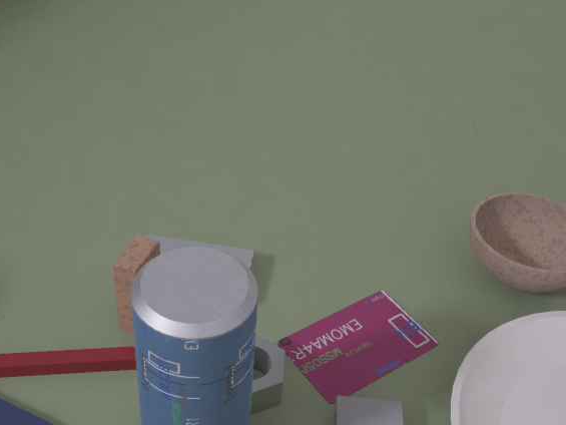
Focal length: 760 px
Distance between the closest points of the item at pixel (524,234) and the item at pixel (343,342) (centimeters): 6
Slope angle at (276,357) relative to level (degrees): 1
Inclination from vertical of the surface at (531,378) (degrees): 89
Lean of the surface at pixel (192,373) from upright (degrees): 0
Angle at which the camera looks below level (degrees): 40
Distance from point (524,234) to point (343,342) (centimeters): 16
